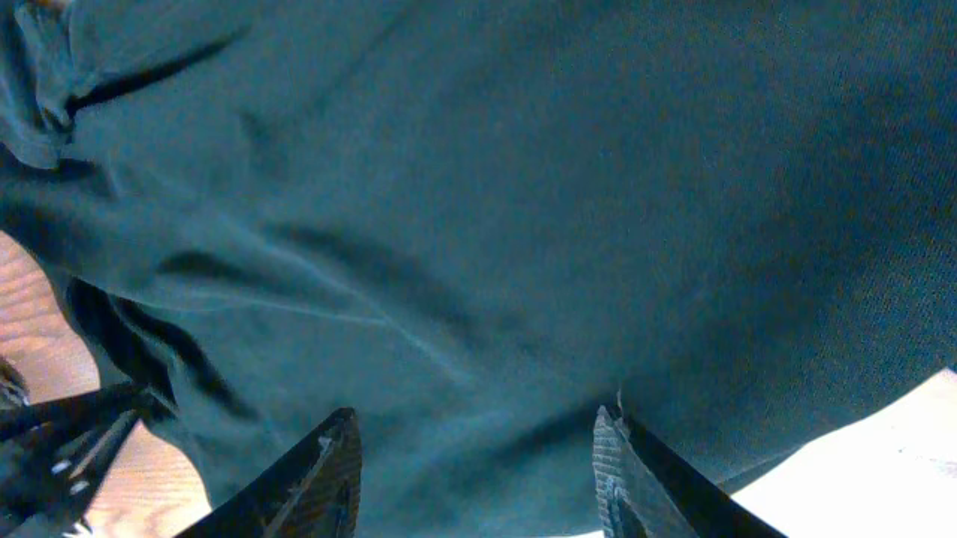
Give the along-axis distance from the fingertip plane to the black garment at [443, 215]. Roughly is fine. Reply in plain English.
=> The forward offset of the black garment at [443, 215] from the gripper's fingertips along the gripper's axis is 15 centimetres.
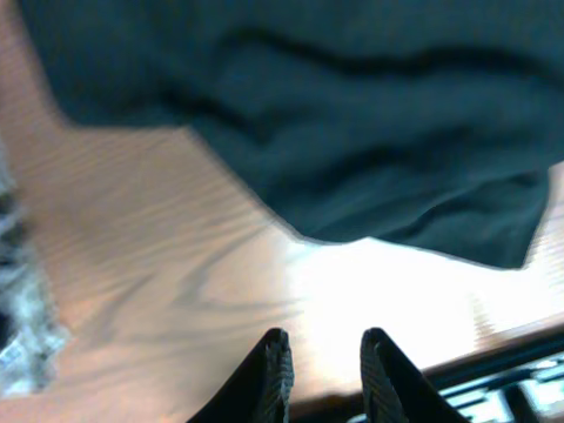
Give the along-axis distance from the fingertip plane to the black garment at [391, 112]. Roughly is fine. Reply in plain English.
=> The forward offset of the black garment at [391, 112] from the gripper's fingertips along the gripper's axis is 17 centimetres.
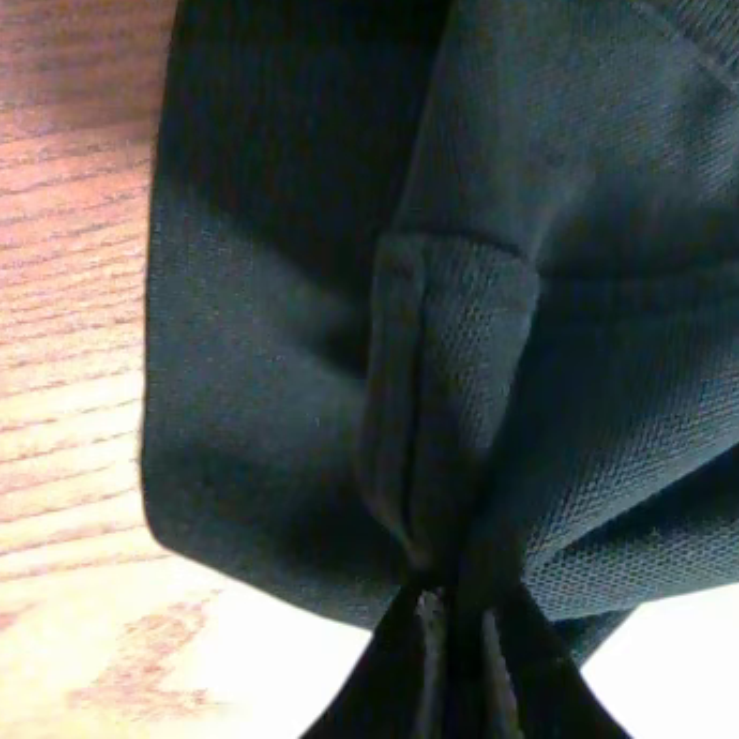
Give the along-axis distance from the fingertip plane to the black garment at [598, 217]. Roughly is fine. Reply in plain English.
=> The forward offset of the black garment at [598, 217] from the gripper's fingertips along the gripper's axis is 7 centimetres.
